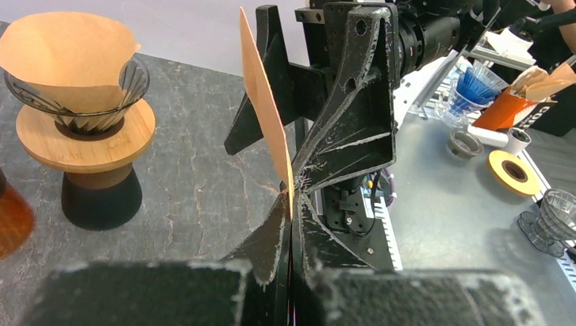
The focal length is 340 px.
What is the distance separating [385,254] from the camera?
0.512 metres

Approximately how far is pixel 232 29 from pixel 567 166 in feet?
9.175

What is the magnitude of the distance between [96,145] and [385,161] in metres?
0.266

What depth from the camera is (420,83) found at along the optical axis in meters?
0.487

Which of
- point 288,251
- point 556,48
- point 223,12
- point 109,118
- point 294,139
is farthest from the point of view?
point 556,48

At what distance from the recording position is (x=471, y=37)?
0.294 metres

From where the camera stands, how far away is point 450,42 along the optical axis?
0.265 metres

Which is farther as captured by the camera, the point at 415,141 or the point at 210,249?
the point at 415,141

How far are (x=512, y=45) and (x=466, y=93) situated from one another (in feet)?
2.229

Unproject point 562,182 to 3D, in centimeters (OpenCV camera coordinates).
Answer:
(187.9, 13.0, 227.3)

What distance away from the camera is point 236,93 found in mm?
669

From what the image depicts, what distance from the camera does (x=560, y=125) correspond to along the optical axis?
8.838ft

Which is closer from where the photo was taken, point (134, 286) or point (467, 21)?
point (134, 286)

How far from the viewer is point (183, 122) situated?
1.898ft

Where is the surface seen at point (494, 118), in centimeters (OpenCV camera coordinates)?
(48.2, -10.4, 78.1)

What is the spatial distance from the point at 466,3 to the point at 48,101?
0.318m

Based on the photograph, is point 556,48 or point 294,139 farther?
point 556,48

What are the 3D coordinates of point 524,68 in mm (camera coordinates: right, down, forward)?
(854, -341, 1198)

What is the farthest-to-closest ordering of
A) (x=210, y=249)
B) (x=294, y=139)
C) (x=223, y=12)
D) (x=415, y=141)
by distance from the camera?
(x=415, y=141) → (x=223, y=12) → (x=294, y=139) → (x=210, y=249)

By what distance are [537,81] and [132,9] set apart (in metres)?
0.844

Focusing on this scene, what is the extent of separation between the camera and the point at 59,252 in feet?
1.283

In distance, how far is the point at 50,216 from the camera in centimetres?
41.5

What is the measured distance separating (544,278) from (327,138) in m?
0.592
